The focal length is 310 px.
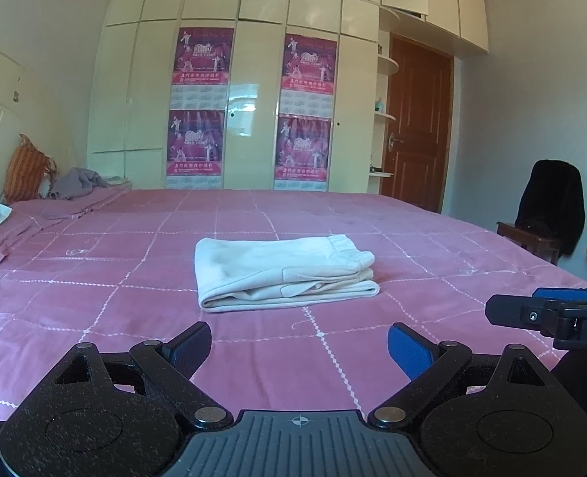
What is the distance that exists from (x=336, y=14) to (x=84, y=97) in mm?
1956

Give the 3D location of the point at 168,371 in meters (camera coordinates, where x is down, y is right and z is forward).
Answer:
(0.037, -0.035, 0.075)

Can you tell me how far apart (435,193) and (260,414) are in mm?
3572

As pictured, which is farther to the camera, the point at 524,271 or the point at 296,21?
the point at 296,21

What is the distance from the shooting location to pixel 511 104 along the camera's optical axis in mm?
2225

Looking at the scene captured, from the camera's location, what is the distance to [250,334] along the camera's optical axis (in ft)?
1.304

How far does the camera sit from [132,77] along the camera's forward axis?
174.5 centimetres

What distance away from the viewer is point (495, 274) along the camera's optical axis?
680 millimetres

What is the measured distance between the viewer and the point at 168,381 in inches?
2.77

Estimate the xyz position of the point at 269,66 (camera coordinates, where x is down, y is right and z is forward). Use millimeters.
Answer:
(-1239, -179, 1961)

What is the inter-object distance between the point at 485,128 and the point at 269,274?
3184mm

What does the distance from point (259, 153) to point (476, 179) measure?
2265mm

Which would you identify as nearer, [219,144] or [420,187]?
[219,144]

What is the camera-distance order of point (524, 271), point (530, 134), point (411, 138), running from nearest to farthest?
point (524, 271)
point (530, 134)
point (411, 138)

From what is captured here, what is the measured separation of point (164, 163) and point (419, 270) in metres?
1.902

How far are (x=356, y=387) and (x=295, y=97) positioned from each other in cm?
214.0

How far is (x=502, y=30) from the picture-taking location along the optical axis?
2.114 meters

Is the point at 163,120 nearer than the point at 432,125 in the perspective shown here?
Yes

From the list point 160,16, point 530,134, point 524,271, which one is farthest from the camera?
point 530,134

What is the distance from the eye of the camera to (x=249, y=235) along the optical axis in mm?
840

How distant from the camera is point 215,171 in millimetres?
2120

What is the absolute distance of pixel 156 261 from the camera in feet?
2.053

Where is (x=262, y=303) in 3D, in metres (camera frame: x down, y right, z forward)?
(0.099, -0.048, 0.465)
